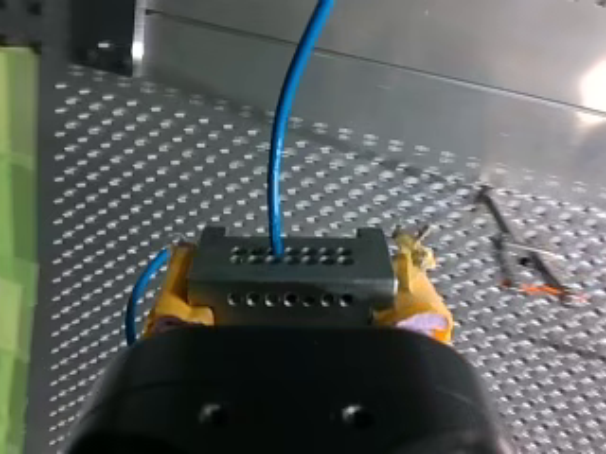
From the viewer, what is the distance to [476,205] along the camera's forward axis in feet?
1.493

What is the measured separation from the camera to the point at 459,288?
0.480 metres

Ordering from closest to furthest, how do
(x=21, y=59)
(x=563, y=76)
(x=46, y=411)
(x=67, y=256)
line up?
(x=563, y=76)
(x=21, y=59)
(x=67, y=256)
(x=46, y=411)

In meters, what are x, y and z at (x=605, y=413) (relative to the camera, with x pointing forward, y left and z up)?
(0.500, -0.264, -0.163)

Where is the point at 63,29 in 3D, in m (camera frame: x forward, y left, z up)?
(0.450, 0.188, 0.155)

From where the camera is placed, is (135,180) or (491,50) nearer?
(491,50)

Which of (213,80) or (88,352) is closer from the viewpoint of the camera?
(213,80)

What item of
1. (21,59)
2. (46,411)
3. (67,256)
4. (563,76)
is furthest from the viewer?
(46,411)

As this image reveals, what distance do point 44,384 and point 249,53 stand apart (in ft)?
1.290

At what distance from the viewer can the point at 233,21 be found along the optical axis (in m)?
0.433

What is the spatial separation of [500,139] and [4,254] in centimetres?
44.8

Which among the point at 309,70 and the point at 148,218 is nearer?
the point at 309,70

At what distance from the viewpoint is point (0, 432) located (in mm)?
607

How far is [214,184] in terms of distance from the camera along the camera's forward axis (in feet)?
1.572

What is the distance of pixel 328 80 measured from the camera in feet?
1.437

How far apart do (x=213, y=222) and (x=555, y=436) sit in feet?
1.187

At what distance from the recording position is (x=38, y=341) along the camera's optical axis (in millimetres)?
559

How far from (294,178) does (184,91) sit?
111 mm

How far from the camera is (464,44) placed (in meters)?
0.417

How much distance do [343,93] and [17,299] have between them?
1.204 ft

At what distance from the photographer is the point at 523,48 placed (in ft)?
1.353

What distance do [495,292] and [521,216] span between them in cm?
6.8

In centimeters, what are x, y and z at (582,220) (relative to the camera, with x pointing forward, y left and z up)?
(44.8, -21.6, 0.5)
